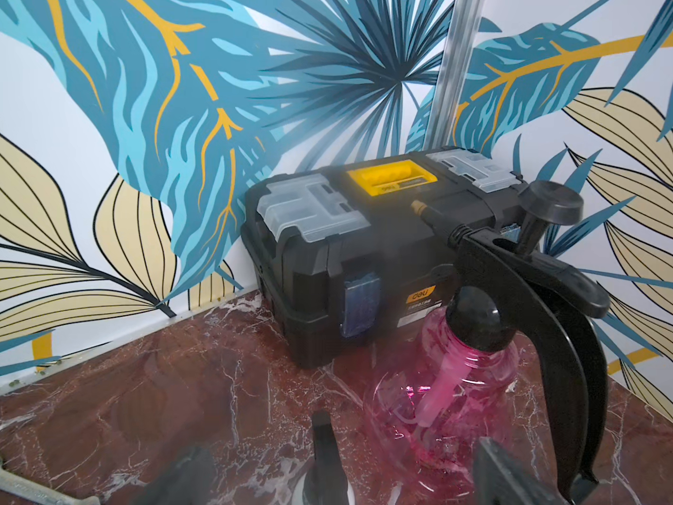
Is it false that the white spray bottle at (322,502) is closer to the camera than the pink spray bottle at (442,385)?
No.
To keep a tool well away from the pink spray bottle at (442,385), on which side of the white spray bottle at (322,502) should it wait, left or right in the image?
Left.
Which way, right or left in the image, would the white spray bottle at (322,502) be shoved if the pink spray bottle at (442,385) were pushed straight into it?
Left.
